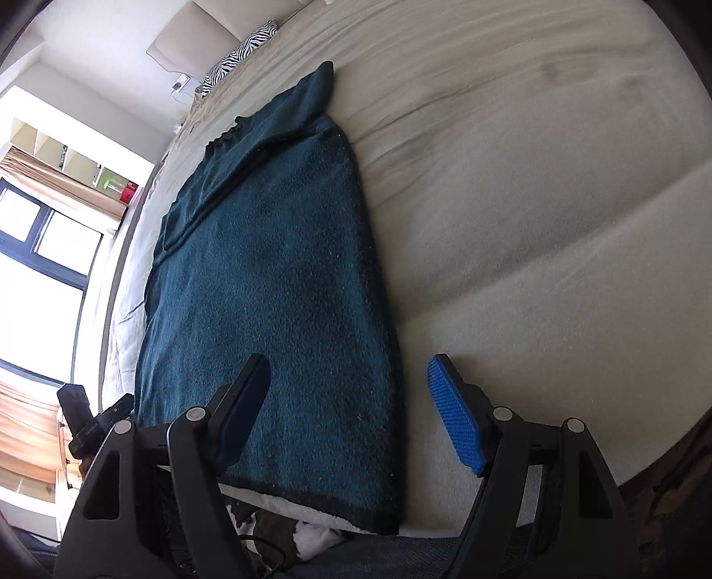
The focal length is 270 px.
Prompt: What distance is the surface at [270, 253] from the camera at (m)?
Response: Estimated at 0.233 m.

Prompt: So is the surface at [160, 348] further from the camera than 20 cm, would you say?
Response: Yes.

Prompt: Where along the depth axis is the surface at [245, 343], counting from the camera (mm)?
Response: The surface at [245, 343] sits about 217 mm away.

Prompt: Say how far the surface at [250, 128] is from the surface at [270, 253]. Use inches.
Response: About 11.9 in.

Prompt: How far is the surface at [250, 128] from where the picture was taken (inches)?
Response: Its depth is about 15.2 in.

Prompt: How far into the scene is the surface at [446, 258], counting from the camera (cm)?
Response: About 14.8 cm from the camera.

